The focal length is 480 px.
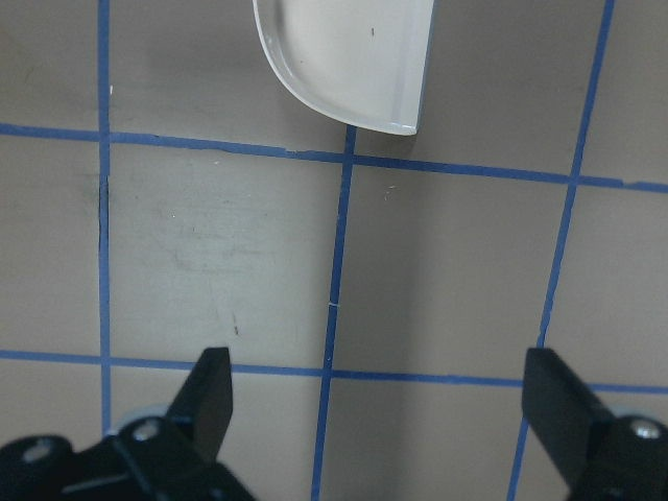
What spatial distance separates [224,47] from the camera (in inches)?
18.28

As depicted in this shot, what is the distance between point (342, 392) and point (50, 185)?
0.362 meters

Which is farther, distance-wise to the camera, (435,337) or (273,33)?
(435,337)

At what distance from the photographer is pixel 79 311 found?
0.488 meters

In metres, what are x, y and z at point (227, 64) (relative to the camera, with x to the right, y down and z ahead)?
(-0.108, -0.179, 0.466)

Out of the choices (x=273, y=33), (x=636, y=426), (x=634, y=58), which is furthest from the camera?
(x=634, y=58)

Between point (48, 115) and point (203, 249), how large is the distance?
19.1cm

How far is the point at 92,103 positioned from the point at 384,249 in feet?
1.046

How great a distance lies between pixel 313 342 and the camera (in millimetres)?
512

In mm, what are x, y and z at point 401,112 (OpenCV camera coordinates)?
(61, -134, 473)

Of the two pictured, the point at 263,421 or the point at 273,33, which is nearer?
the point at 273,33

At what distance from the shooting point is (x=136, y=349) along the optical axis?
49.9 centimetres

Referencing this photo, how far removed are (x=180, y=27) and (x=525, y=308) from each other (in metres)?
0.454

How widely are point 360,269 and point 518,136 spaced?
0.214m

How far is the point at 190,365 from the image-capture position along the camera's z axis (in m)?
0.506

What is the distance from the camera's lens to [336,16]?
459mm

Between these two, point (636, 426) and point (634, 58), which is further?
point (634, 58)

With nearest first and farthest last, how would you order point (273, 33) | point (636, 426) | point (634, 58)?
point (636, 426) < point (273, 33) < point (634, 58)

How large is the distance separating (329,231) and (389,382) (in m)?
0.179

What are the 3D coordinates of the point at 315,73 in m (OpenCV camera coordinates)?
(-0.022, -0.169, 0.464)

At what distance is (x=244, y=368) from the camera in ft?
1.675

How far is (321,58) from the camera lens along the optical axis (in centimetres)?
46.2

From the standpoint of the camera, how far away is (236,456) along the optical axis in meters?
0.523
